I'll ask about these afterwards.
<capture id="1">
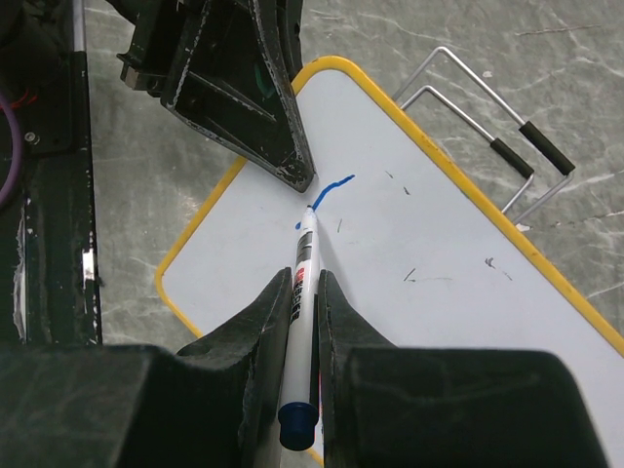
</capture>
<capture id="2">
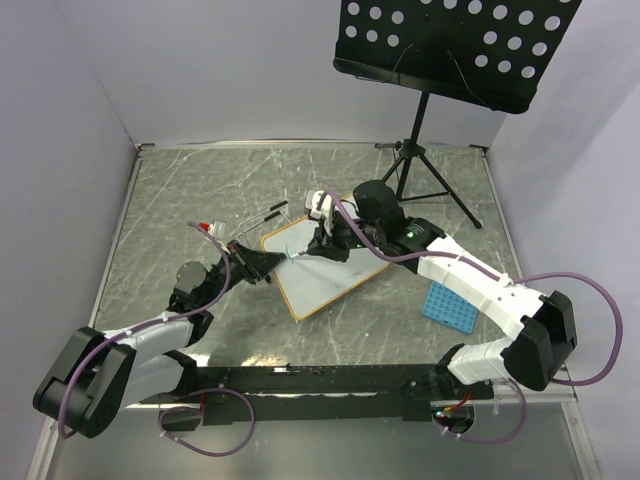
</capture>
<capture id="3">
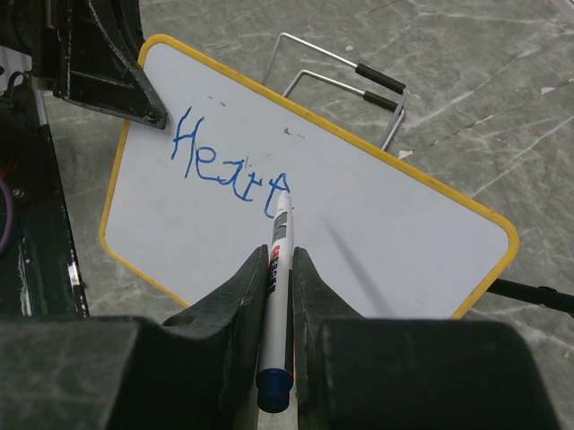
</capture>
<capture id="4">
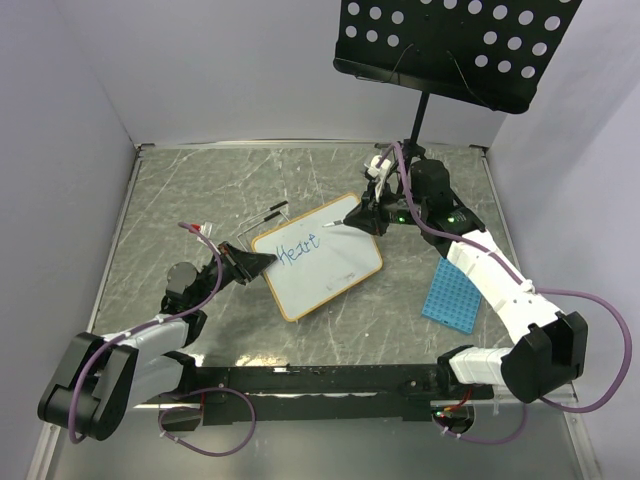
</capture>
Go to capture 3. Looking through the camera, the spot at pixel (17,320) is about 3.4 cm away.
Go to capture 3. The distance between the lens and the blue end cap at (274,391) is 8.7 cm.
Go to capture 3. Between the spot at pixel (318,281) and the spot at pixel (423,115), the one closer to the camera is the spot at pixel (318,281).
